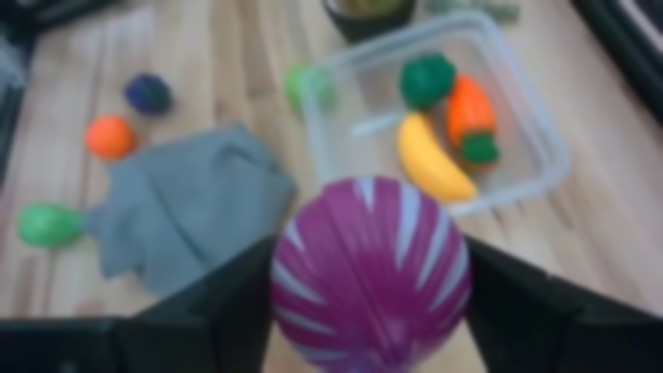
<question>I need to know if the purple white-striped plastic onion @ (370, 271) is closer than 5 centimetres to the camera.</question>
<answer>no</answer>
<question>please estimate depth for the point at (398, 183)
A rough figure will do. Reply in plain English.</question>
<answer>About 9 centimetres.</answer>
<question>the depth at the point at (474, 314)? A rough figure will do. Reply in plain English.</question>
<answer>Its depth is about 9 centimetres.</answer>
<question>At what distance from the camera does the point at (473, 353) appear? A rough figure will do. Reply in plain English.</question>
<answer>It's roughly 25 centimetres from the lens.</answer>
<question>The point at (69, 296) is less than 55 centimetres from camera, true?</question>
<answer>yes</answer>
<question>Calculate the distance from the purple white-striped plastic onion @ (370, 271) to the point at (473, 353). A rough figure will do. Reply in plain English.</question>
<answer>That's roughly 23 centimetres.</answer>
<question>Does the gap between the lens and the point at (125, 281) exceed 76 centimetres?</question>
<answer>no</answer>
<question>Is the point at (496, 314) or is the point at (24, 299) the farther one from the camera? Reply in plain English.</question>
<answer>the point at (24, 299)</answer>
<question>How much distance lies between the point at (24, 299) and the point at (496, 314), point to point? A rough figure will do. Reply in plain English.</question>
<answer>Close to 49 centimetres.</answer>
